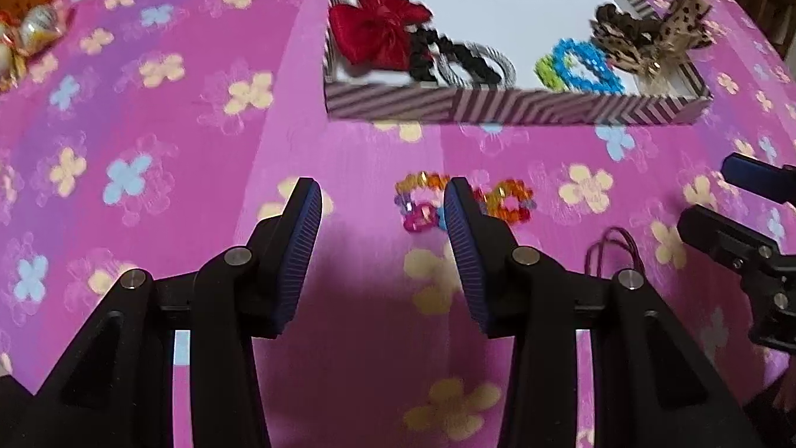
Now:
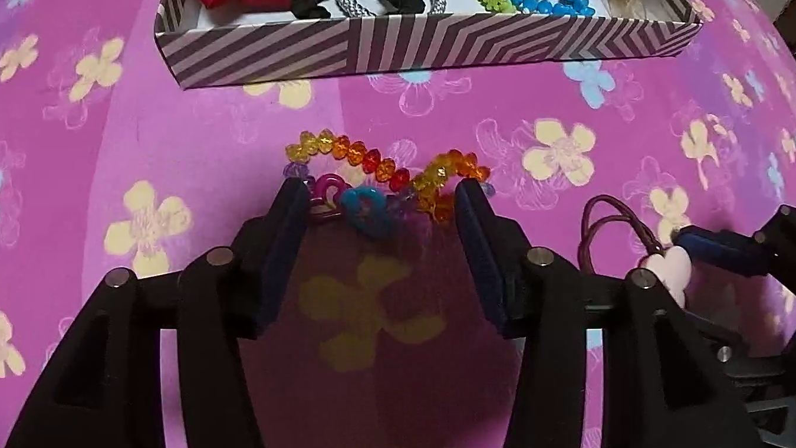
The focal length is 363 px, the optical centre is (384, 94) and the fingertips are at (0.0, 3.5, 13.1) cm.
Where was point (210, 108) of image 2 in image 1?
[350, 135]
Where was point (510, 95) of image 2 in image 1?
[555, 146]
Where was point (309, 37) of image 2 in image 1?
[426, 96]
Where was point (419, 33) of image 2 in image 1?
[498, 100]
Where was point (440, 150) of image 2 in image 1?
[502, 177]
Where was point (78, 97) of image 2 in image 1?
[233, 112]
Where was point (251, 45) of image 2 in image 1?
[385, 96]
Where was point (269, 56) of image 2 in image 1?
[396, 105]
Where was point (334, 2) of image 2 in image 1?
[437, 69]
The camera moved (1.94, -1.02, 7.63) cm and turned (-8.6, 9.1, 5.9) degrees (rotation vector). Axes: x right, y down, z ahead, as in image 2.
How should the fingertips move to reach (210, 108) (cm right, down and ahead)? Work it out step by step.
Same point in image 1: (350, 135)
Lens distortion: too large to triangulate
Depth ≈ 14.6 cm
Right of the camera ≈ -7.6 cm
Down from the camera ≈ 0.6 cm
Offset = (right, down, depth) - fingertips = (-7.6, 0.6, 14.6) - (0.0, 3.5, 13.1) = (-7.6, -2.9, 1.5) cm
If I closed now, would that point be between the fingertips? no
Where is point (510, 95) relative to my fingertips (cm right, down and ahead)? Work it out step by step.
Same point in image 1: (555, 146)
Lens distortion: too large to triangulate
Depth ≈ 16.9 cm
Right of the camera ≈ 6.1 cm
Down from the camera ≈ 0.1 cm
Offset = (right, down, depth) - fingertips = (6.1, 0.1, 16.9) - (0.0, 3.5, 13.1) = (6.1, -3.4, 3.8) cm
If I closed now, would that point be between the fingertips? no
